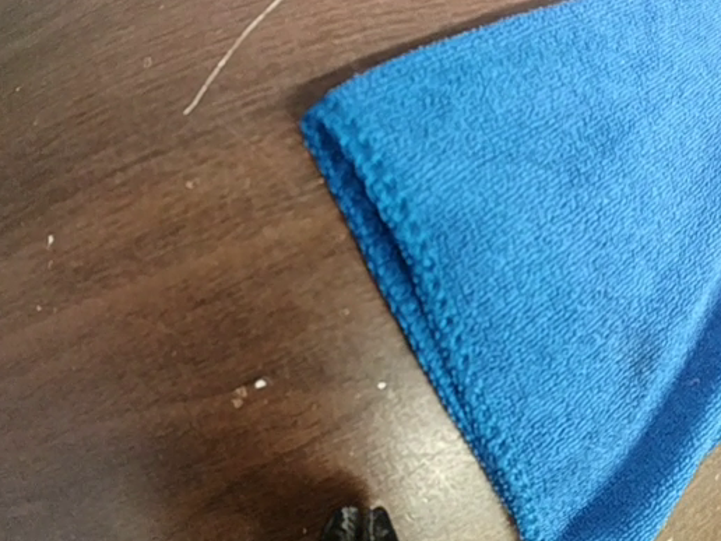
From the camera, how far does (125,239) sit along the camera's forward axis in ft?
0.273

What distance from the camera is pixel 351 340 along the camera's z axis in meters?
0.092

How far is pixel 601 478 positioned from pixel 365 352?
6.9cm

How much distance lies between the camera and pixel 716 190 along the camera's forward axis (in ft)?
0.341

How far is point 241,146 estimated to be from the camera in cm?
8.7

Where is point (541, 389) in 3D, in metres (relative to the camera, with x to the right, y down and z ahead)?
(0.040, 0.026, 0.096)

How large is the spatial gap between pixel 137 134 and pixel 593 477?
0.421 feet

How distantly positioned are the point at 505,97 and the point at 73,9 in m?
0.096

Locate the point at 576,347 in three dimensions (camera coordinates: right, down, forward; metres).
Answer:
(0.049, 0.017, 0.097)

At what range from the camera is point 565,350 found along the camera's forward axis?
97 millimetres

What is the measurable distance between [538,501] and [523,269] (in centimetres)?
5.5

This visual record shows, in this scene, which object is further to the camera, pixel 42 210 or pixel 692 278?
pixel 692 278

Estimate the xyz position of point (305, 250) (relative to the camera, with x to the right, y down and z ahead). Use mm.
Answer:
(-11, -4, 90)

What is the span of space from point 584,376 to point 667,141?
6.5 centimetres

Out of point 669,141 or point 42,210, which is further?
point 669,141

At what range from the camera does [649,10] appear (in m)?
0.102

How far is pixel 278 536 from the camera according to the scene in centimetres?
9.0

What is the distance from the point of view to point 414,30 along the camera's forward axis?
93mm

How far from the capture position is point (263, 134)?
0.288ft

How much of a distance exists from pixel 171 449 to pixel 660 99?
14.4cm
